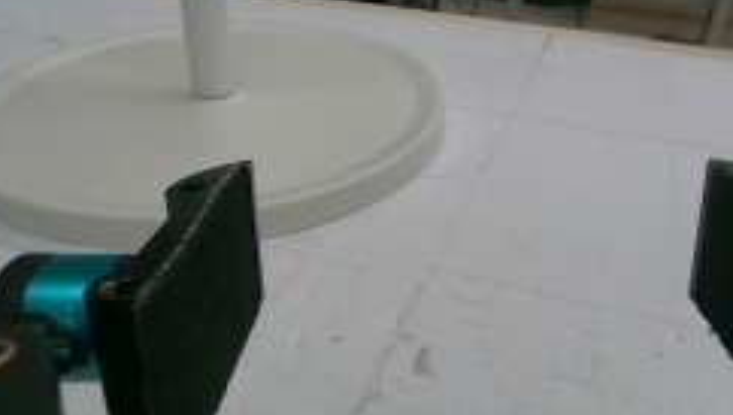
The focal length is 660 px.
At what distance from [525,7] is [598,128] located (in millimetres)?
2251

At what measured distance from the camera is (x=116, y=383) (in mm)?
69

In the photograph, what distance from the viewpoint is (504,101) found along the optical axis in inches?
12.83

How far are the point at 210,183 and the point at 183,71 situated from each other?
0.256 meters

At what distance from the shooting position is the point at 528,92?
0.336 meters

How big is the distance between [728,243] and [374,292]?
125mm

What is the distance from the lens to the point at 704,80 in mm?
355

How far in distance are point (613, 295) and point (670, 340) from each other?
23 mm

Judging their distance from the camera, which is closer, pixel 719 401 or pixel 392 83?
pixel 719 401

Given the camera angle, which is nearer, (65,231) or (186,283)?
(186,283)

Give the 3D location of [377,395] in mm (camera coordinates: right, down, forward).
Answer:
(3, 48, 171)

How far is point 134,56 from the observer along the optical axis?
34.7 cm

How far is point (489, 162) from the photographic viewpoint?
274 millimetres

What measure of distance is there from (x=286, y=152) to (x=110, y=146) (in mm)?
69

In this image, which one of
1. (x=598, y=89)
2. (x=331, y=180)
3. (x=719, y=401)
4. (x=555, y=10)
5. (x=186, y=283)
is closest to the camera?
(x=186, y=283)

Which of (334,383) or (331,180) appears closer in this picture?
(334,383)

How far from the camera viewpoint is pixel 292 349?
0.606 ft

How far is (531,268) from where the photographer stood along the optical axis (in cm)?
21.4

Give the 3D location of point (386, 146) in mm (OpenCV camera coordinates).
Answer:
(8, -25, 264)

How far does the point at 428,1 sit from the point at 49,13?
1.452 m

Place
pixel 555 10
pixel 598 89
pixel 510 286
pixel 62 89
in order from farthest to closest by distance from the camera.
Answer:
pixel 555 10 > pixel 598 89 > pixel 62 89 > pixel 510 286

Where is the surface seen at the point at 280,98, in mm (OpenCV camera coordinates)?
(-39, -50, 303)

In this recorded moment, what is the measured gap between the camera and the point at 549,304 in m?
0.199
